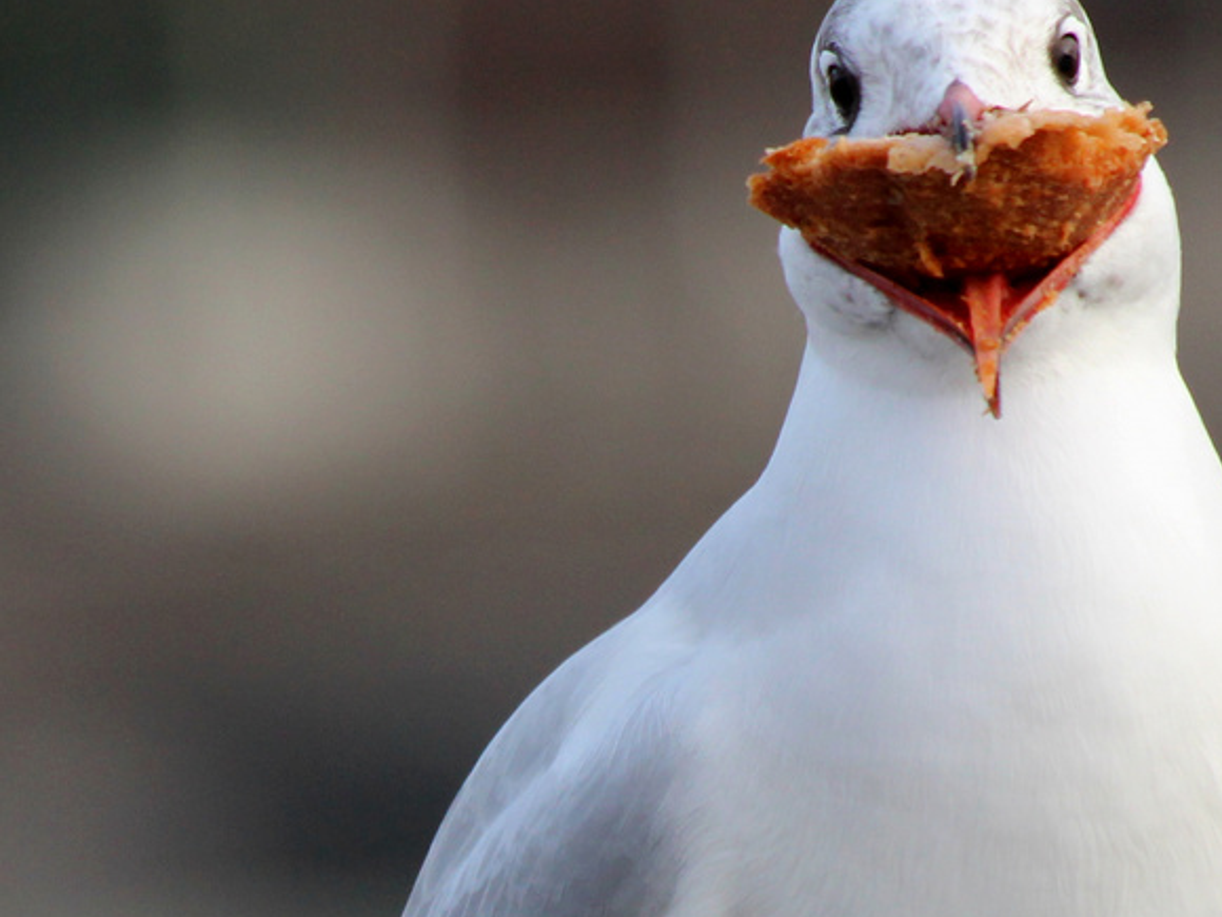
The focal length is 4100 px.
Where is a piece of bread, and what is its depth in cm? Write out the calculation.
Location: (963, 194)
Opposite edges: (763, 207), (1164, 144)
Size in the image = √((1164 - 763)² + (207 - 144)²) = 406 px
Real size ≈ 6.1 cm
Distance from the camera = focal length · real size / size in the image = 4100 · 6.1 / 406 = 61.6 cm
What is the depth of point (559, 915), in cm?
67.5
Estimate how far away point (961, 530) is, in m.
0.637
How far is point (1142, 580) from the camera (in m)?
0.639
